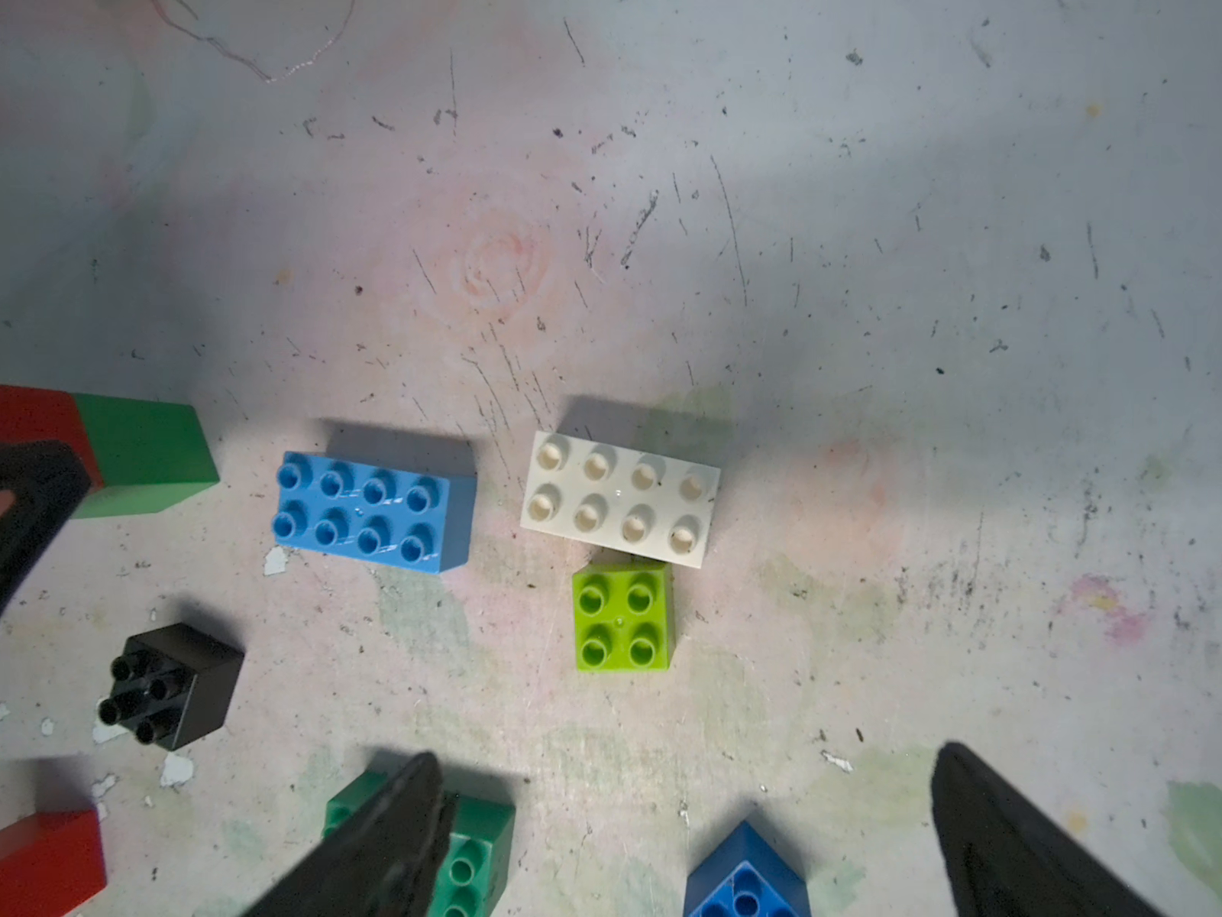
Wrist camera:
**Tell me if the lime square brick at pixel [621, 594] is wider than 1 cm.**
yes

